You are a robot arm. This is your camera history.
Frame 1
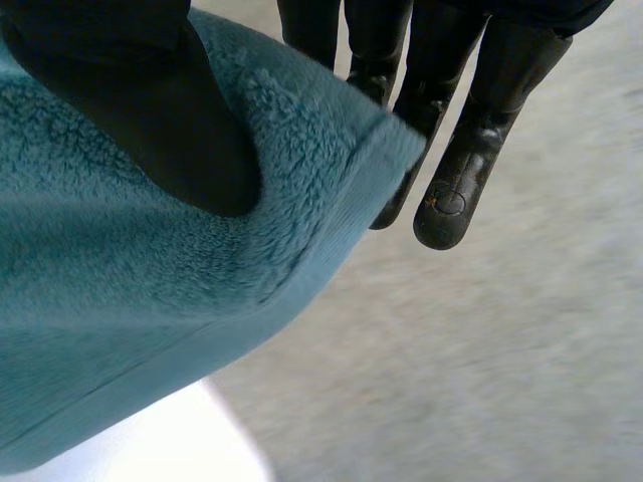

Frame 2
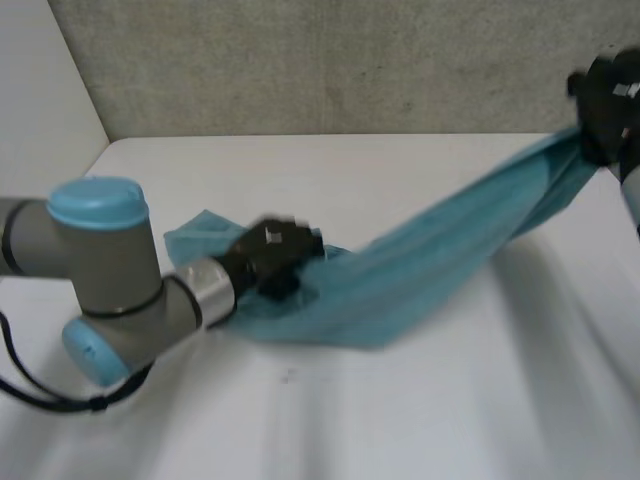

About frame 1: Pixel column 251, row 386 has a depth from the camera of 0.66 m.
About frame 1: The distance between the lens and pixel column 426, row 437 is 0.66 m.
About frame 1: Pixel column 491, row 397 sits 0.65 m from the camera.
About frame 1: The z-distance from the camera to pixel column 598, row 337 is 0.65 m.
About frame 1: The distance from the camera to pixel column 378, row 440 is 0.66 m.
